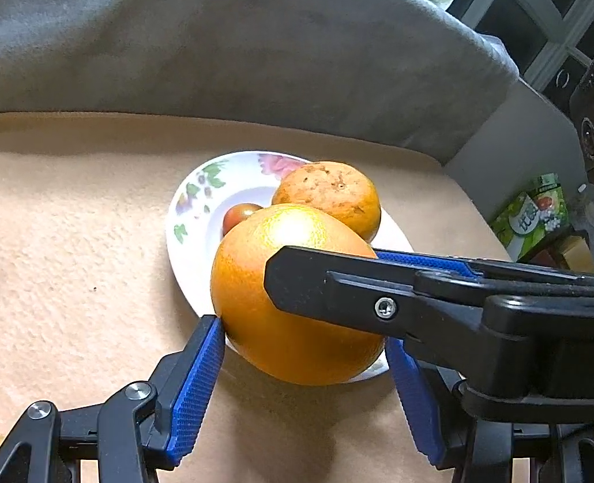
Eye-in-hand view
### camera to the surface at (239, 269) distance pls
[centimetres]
Depth: 11.8 centimetres.

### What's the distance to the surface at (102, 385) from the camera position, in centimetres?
Roughly 14.6 centimetres from the viewpoint.

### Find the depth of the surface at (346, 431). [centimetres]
I'd estimate 18.1 centimetres.

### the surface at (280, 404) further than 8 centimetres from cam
Yes

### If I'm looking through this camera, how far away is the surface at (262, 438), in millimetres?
Approximately 162 millimetres.

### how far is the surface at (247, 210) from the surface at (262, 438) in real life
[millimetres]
Around 138 millimetres, point to point.

